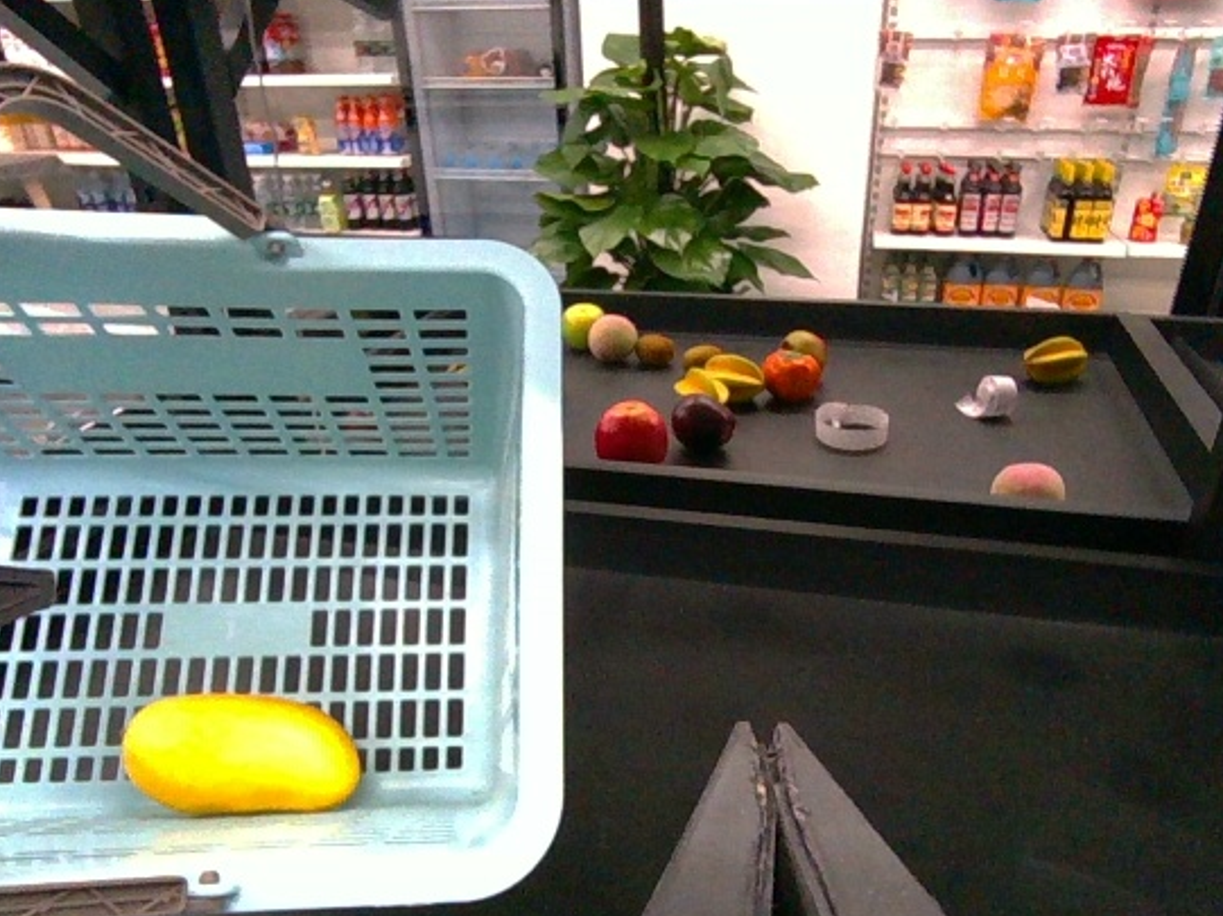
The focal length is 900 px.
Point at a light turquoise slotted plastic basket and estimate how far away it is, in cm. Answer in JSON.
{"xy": [281, 471], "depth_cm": 54.2}
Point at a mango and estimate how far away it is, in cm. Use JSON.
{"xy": [204, 754], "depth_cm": 43.4}
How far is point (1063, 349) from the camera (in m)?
1.35
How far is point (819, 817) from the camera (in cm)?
8.1
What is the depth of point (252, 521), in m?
0.54
